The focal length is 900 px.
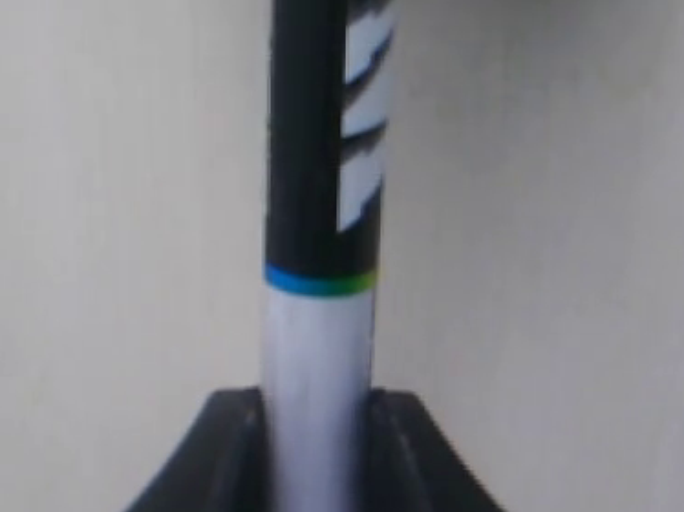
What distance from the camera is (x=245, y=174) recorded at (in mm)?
165

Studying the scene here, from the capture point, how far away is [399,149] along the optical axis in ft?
0.501

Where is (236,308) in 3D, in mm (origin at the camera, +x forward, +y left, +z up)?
(172, 20, -10)

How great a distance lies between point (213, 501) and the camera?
87 millimetres

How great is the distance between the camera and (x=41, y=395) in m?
0.196

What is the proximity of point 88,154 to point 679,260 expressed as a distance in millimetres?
110

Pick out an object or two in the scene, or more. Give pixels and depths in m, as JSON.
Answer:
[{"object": "marker", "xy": [326, 187], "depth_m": 0.101}]

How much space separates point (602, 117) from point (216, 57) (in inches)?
2.67

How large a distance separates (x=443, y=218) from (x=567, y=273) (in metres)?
0.022

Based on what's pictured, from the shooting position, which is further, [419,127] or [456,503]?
[419,127]

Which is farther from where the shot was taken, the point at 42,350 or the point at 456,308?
the point at 42,350

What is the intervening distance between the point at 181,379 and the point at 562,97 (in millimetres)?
92

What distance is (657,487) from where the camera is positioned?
0.497ft

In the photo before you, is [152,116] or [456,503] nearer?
[456,503]

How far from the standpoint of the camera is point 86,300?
7.29 inches

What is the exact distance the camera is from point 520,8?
0.140 m

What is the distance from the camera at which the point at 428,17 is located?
0.477 feet

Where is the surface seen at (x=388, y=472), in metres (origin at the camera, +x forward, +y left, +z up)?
(0.096, -0.005, -0.023)
